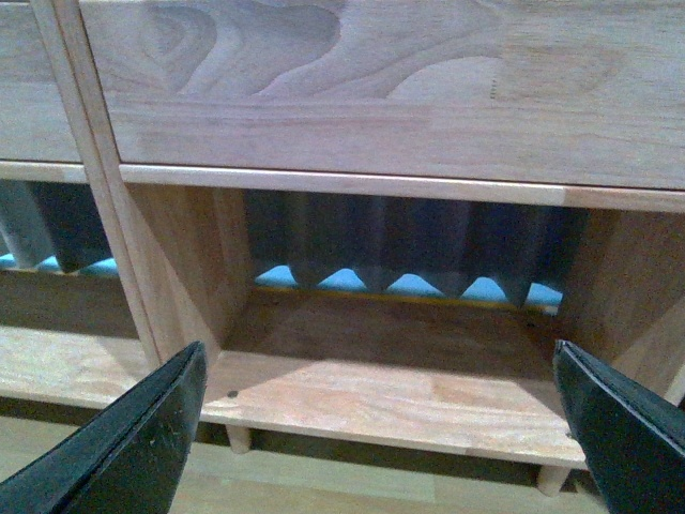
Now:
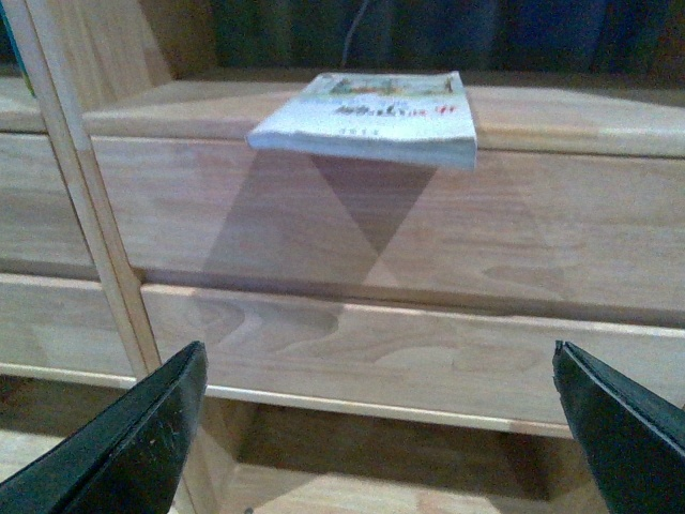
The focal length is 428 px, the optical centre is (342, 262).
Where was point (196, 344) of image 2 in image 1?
on the gripper
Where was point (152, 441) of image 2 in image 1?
on the gripper
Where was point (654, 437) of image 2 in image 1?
on the gripper
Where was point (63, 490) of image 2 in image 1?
on the gripper
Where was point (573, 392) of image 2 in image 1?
on the gripper
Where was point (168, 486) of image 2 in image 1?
on the gripper
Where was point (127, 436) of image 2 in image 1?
on the gripper
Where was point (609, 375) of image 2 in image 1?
on the gripper
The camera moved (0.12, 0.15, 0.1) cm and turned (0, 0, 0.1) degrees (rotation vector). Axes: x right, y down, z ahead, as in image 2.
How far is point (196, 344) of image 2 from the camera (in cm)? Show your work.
Match in image 1: it moves with the camera, so can't triangulate
Estimated depth ≈ 9.8 cm
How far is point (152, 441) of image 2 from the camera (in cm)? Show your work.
Match in image 1: it moves with the camera, so can't triangulate
Estimated depth ≈ 7.7 cm
